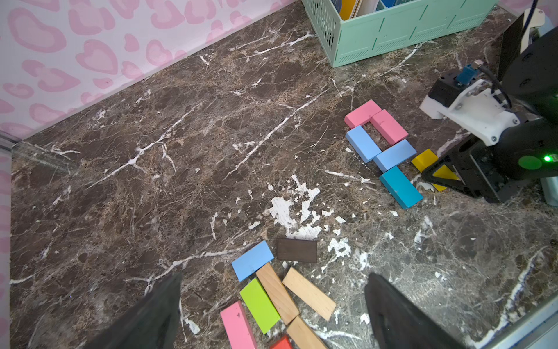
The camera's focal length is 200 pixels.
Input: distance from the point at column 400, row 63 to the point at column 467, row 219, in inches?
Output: Approx. 12.0 in.
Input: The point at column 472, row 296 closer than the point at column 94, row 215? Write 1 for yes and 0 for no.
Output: 1
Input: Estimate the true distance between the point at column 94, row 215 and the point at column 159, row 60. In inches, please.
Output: Approx. 14.6 in.
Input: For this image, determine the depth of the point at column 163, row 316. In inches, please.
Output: Approx. 3.1 in.
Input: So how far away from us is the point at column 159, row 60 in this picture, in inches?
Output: Approx. 19.7 in.
